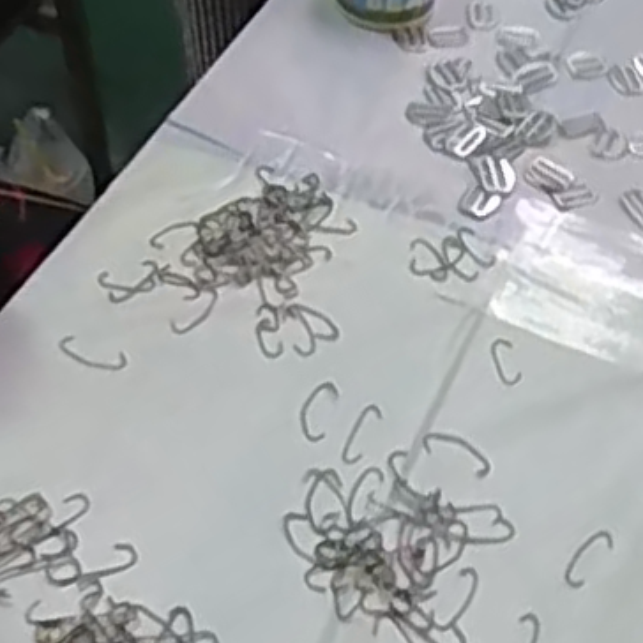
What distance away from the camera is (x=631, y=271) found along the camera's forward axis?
2.278ft

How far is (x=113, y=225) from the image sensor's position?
0.72 m

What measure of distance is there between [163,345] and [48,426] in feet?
0.27

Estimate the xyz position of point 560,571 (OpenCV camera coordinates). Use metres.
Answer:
(0.123, 0.128, 0.563)

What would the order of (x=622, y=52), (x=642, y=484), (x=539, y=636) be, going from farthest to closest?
(x=622, y=52) > (x=642, y=484) > (x=539, y=636)

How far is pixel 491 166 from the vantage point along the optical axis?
29.89 inches

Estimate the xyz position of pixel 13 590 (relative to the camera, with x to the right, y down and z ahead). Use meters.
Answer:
(-0.151, 0.132, 0.558)

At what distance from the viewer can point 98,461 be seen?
605 mm

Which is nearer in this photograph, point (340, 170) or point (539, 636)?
point (539, 636)

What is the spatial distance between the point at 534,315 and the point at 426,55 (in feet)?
0.92

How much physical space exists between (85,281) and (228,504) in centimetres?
18.4

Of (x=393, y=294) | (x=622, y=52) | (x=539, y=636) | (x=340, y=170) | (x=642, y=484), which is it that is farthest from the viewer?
(x=622, y=52)

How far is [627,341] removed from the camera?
65.9 cm

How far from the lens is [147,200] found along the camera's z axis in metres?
0.73

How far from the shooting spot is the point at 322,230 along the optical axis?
0.72 m

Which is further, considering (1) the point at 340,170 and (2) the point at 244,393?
(1) the point at 340,170

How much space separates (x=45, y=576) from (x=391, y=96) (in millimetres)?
434

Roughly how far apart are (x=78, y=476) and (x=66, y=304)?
0.400ft

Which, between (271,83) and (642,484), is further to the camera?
(271,83)

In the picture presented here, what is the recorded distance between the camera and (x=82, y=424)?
0.62 meters

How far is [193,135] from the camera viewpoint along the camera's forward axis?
78.4 centimetres

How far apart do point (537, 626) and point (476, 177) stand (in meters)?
0.33

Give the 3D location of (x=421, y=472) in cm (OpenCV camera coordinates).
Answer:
(5.4, 8.2, 60.0)
